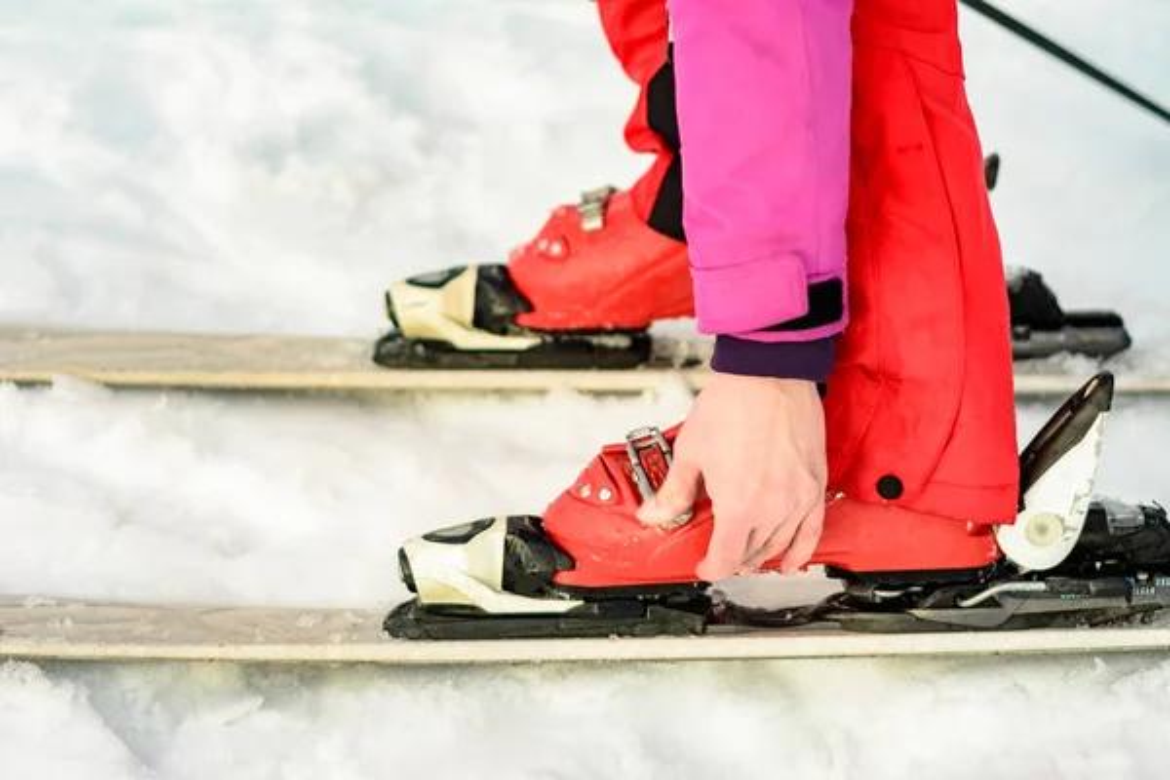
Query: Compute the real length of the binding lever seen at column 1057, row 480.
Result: Physically, the binding lever seen at column 1057, row 480 is about 13.0 cm in length.
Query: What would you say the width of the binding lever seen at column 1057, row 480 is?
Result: Width-wise, the binding lever seen at column 1057, row 480 comes in at 4.6 cm.
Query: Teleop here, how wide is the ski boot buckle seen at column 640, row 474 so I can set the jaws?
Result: A gripper closing on the ski boot buckle seen at column 640, row 474 needs an opening of about 2.5 cm.
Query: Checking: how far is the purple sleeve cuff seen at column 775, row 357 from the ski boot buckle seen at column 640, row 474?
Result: The direct distance between the purple sleeve cuff seen at column 775, row 357 and the ski boot buckle seen at column 640, row 474 works out to 22.1 cm.
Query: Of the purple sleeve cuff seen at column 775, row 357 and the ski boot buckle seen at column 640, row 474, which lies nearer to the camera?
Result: Weighing the purple sleeve cuff seen at column 775, row 357 against the ski boot buckle seen at column 640, row 474 for camera distance, the nearer is the purple sleeve cuff.
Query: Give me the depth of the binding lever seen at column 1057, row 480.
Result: The distance from the camera to the binding lever seen at column 1057, row 480 is 119.2 cm.
